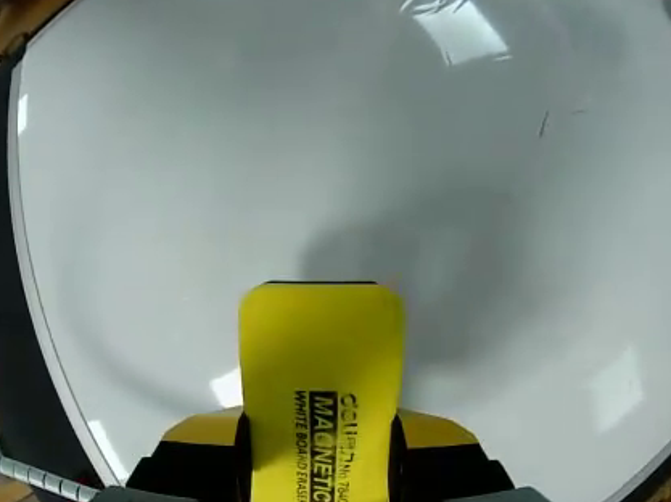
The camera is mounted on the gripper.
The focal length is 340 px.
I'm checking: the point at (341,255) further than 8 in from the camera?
No.

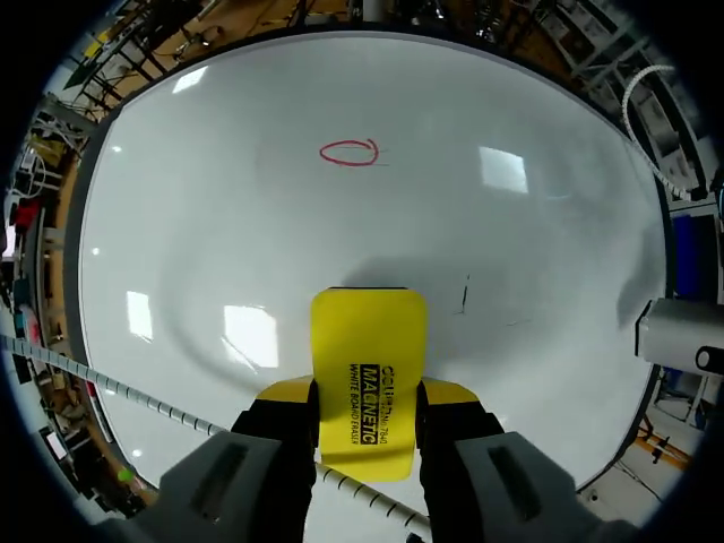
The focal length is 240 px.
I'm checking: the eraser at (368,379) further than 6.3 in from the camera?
No.

